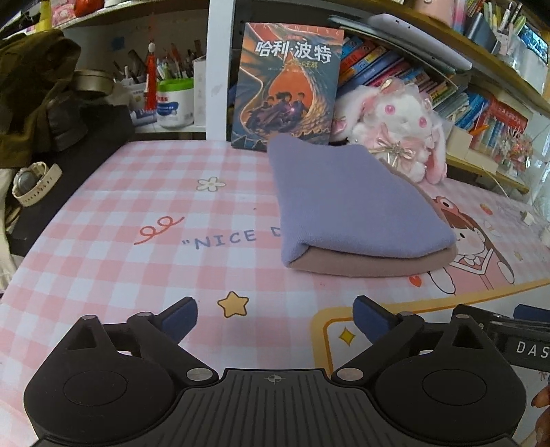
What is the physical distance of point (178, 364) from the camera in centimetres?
6.4

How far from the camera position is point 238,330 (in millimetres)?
188

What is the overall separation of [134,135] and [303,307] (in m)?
0.493

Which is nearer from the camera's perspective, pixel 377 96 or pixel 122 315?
pixel 122 315

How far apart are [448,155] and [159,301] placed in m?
0.647

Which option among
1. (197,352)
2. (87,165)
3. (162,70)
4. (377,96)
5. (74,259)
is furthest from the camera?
(162,70)

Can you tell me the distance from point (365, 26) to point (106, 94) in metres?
0.550

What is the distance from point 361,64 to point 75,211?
0.566 meters

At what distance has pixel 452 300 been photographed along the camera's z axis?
0.228 meters

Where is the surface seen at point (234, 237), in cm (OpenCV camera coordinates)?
(-4.2, 0.0, 26.4)

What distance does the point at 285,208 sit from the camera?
233mm

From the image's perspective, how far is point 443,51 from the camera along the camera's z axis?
0.297 m

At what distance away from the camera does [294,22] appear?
44.2 centimetres

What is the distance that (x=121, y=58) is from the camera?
46.9 centimetres

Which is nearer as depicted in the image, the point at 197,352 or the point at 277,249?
the point at 197,352

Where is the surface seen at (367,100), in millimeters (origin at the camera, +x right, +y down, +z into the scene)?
(153, -229, 368)

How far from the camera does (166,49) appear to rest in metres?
0.486

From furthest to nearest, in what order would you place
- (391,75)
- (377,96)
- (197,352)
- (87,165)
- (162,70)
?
(162,70) > (391,75) > (377,96) > (87,165) > (197,352)

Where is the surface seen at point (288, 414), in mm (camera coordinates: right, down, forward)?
(3, 39, 47)

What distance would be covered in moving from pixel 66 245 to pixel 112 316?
0.410 ft

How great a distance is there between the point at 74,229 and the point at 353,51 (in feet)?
1.851

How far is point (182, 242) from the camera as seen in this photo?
249 mm

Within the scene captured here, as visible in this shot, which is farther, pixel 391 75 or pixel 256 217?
pixel 391 75
